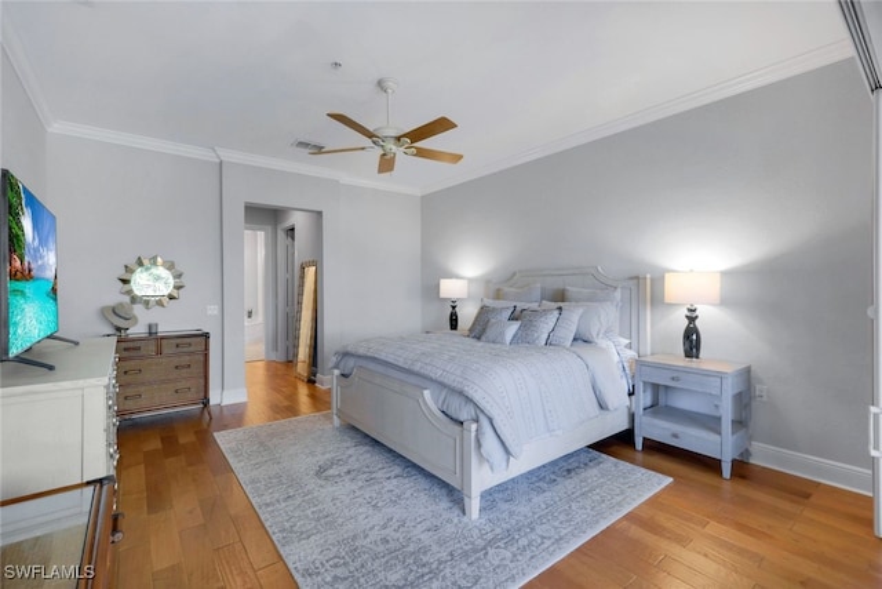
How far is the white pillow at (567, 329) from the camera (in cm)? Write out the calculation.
Edges: (572, 305), (558, 346)
Real span ≈ 35.4 cm
Apparent span = √((572 - 558)² + (346 - 305)²) = 43 px
Focal length ≈ 400 px
Depth = focal length × real span / apparent span = 400 × 35.4 / 43 = 329.3 cm
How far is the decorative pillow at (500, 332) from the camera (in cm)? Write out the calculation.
Edges: (480, 339), (519, 321)
Real span ≈ 37.7 cm
Apparent span = √((519 - 480)² + (339 - 321)²) = 43 px
Depth = focal length × real span / apparent span = 400 × 37.7 / 43 = 350.7 cm
